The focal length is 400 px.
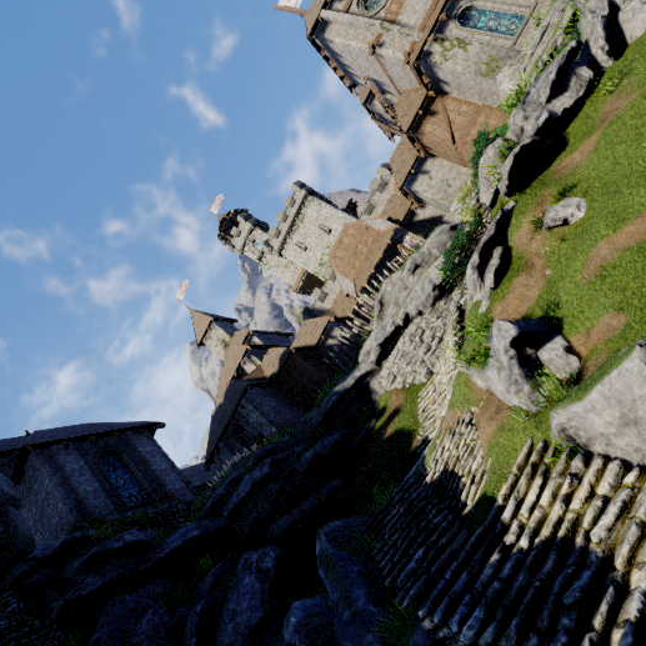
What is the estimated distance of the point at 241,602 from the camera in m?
14.0

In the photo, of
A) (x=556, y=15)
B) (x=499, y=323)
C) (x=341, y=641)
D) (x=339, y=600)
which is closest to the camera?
(x=499, y=323)

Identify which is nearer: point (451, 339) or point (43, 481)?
point (451, 339)

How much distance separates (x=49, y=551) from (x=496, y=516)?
15606 millimetres

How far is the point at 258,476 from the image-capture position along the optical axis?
17.7 m

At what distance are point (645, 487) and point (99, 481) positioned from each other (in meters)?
21.4

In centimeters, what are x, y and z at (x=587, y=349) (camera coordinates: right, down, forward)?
(561, 54, 829)

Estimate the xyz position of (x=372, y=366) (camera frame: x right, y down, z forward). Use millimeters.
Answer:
(2680, 2278, 21171)

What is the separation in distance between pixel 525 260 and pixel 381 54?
2088 cm

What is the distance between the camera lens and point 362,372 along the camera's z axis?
2109 cm

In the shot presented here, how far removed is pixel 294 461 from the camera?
18560 millimetres

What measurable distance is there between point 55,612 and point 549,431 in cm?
1654

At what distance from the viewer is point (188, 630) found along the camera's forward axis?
14.0m

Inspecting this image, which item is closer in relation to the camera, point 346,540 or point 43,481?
point 346,540

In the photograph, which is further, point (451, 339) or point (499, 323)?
point (451, 339)

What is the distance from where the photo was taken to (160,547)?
16.4 meters

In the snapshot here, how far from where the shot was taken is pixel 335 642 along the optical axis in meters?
10.3

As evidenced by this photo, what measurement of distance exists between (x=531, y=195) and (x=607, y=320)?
19.8 feet

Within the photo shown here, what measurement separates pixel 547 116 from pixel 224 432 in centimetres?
2625

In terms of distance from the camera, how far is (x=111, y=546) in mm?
15528

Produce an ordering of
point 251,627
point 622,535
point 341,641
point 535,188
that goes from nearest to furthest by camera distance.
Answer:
point 622,535
point 341,641
point 535,188
point 251,627

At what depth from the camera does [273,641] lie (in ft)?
43.1

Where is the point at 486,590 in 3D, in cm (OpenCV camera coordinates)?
(270, 437, 665)
